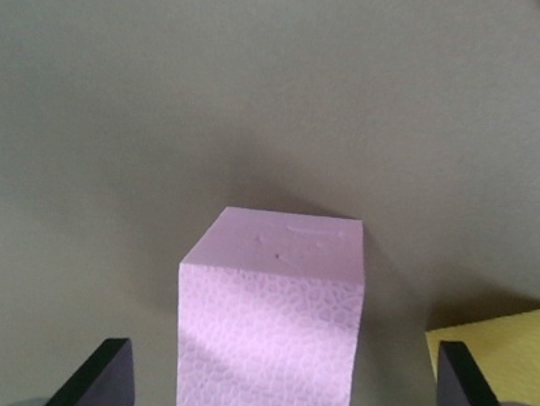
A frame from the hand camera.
What depth would a depth sensor at the camera report for pixel (486, 107)?
[a] 7.9 in
[b] 4.4 in
[a]
What depth would a depth sensor at the camera report for pixel (443, 180)?
[a] 17.8 in
[b] 8.3 in
[c] 37.9 in
[b]
What depth would a depth sensor at the camera report for pixel (431, 318)?
[a] 9.1 in
[b] 16.0 in
[a]
What depth would a depth sensor at the camera report for pixel (247, 196)?
[a] 8.9 in
[b] 19.3 in
[c] 28.4 in
[d] 13.1 in
[a]
What depth would a depth sensor at the camera report for pixel (84, 84)?
[a] 5.7 in
[b] 8.8 in
[c] 13.5 in
[b]
What depth would a depth sensor at the camera report for pixel (116, 258)?
[a] 9.6 in
[b] 2.1 in
[c] 3.4 in
[d] 5.7 in
[a]
how far away is pixel (287, 362) from the camera in this shot
[a] 6.8 in
[b] 12.6 in
[a]
